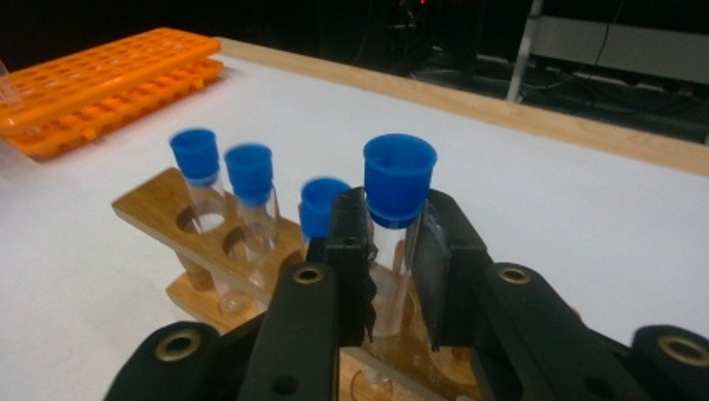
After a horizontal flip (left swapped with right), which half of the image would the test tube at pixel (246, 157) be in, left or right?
right

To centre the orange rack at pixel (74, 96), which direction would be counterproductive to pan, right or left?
right

